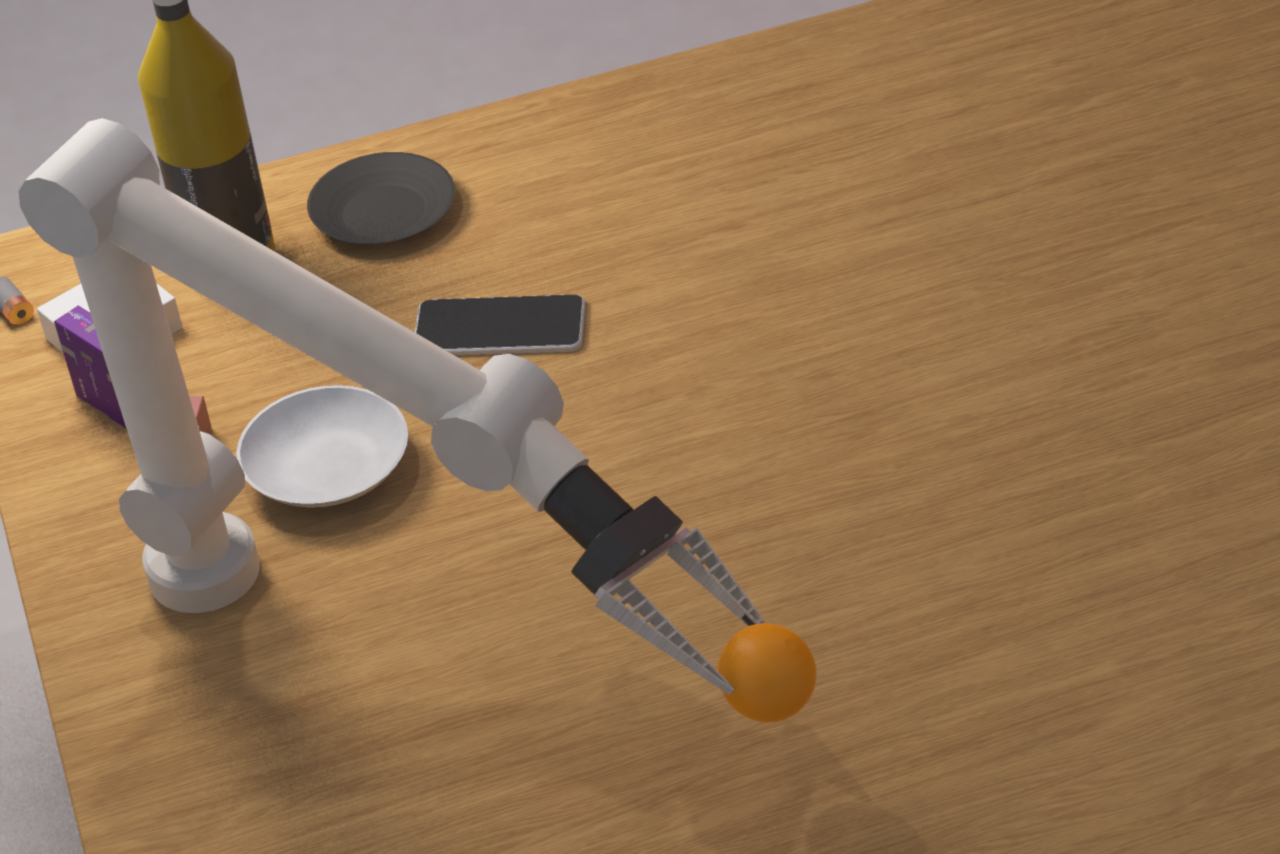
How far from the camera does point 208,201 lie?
7.965 ft

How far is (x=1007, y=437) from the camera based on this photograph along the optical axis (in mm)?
2284

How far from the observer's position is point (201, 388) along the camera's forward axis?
2415 mm

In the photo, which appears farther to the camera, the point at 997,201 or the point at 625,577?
the point at 997,201

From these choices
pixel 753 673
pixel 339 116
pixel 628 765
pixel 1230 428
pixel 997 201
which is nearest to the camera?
pixel 753 673

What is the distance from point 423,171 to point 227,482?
548 millimetres

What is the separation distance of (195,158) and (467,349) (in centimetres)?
30.0

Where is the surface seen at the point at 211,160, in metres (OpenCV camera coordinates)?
(-0.389, -0.242, 2.399)

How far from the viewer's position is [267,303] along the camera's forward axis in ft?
6.407

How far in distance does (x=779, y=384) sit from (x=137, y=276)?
624 mm

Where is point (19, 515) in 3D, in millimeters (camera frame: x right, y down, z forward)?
(-542, 77, 2309)

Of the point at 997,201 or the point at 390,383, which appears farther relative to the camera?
the point at 997,201

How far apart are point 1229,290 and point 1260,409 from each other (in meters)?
0.161

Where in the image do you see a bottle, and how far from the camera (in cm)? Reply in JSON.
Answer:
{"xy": [202, 122], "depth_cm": 237.0}

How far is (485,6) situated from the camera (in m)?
4.024

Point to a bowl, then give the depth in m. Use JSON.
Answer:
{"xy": [322, 446], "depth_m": 2.338}

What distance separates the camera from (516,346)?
2.411 meters

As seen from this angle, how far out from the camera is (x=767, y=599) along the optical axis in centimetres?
216.5

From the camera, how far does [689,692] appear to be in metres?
2.097
